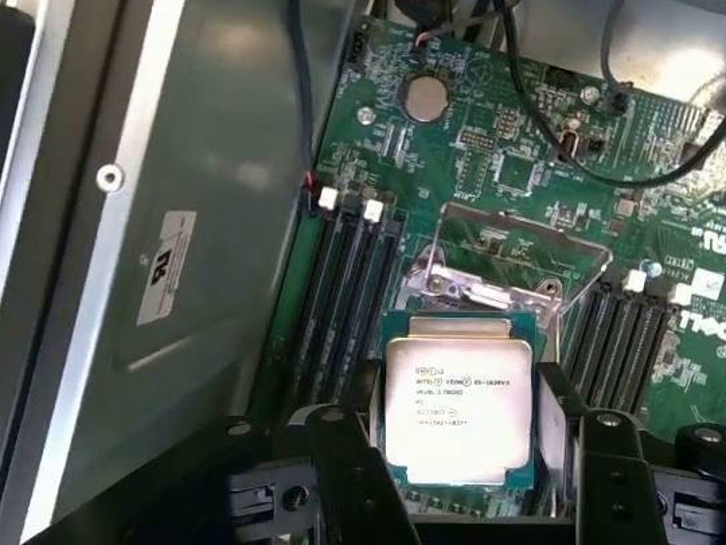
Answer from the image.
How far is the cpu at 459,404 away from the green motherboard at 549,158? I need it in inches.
5.4 in
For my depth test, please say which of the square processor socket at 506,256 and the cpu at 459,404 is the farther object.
the square processor socket
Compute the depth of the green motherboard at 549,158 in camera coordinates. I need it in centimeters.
24.0 cm
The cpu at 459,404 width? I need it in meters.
0.038 m
